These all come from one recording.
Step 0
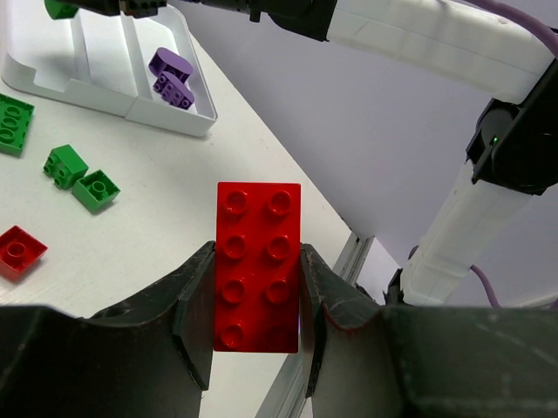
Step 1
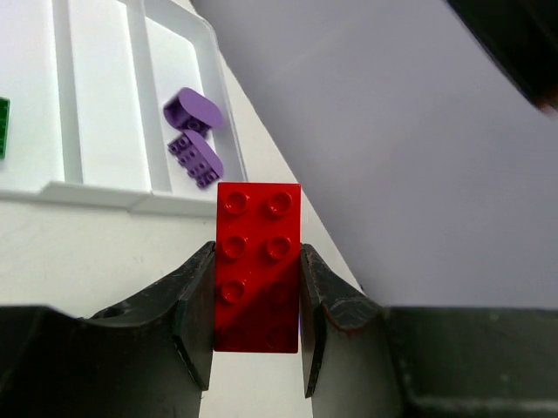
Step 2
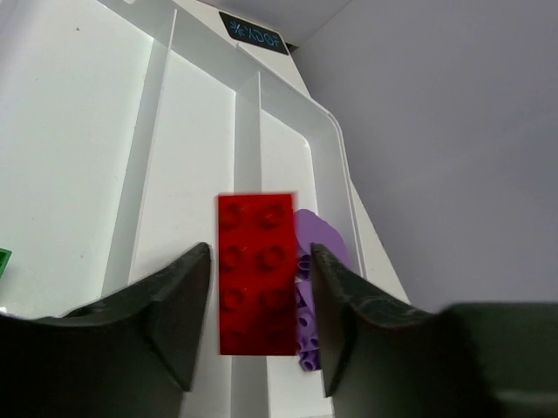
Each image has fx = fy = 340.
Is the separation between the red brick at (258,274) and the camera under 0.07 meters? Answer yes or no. No
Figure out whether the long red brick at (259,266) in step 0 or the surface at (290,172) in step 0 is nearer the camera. The long red brick at (259,266) in step 0
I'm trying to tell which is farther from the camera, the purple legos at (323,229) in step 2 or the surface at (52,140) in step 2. The purple legos at (323,229) in step 2
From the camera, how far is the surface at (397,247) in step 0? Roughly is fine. 0.77 meters
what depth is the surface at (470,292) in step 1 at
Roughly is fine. 0.61 meters
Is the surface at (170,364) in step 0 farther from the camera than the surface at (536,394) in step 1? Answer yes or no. Yes
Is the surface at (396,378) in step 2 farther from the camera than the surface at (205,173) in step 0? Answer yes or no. No
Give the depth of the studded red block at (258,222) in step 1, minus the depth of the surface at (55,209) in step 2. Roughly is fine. -0.04 meters
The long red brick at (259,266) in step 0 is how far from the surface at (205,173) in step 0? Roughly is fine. 0.41 meters
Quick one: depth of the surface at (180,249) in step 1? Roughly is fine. 0.35 meters
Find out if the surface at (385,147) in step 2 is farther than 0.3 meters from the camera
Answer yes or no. Yes
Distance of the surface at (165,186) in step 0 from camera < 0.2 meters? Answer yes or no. No
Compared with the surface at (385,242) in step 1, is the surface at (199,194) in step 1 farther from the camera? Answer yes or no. No
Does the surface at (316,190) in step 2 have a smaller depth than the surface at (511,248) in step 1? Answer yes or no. Yes
